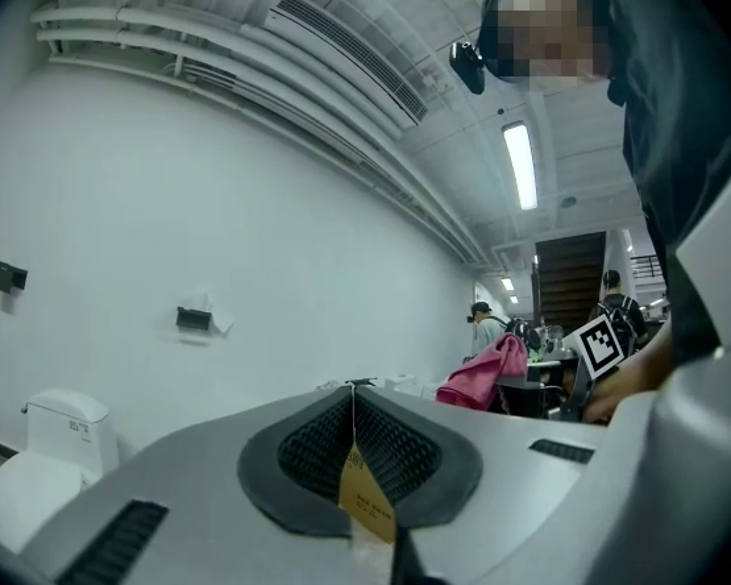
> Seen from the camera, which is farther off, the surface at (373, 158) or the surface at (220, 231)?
the surface at (373, 158)
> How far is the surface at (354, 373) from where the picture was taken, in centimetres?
155 cm
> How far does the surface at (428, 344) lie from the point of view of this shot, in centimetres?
241 cm
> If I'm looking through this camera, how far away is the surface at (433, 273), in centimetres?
260 cm
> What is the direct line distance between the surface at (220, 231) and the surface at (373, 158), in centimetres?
123 cm
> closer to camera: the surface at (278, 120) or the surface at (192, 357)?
the surface at (192, 357)
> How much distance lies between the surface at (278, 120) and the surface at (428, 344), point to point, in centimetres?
271 cm
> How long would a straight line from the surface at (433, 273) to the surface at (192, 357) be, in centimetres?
262 cm
